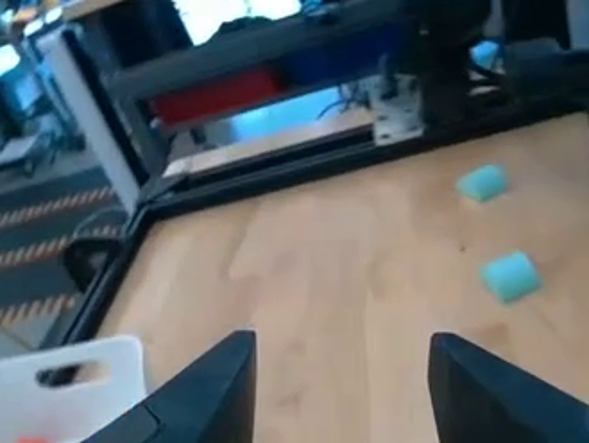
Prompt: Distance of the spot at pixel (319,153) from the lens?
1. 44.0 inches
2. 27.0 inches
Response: 2.

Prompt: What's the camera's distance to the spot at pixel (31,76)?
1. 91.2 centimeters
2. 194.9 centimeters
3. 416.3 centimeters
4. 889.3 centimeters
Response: 3.

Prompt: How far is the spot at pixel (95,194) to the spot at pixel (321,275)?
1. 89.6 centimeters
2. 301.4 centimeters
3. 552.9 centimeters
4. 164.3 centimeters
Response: 2.

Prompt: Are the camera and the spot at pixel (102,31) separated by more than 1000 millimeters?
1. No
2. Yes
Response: 2.

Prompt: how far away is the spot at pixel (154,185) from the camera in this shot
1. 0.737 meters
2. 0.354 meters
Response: 1.

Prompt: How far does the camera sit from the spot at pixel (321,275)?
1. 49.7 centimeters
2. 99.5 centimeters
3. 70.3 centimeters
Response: 1.

